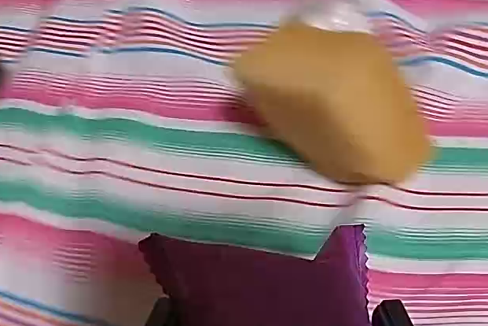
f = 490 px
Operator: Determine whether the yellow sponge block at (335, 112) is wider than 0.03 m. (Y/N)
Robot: Y
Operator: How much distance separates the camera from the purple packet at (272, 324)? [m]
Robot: About 0.097 m from the camera.
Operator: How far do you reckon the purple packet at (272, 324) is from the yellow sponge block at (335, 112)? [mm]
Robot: Estimated: 90 mm.
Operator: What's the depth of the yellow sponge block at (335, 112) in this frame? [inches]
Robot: Approximately 6.6 in.
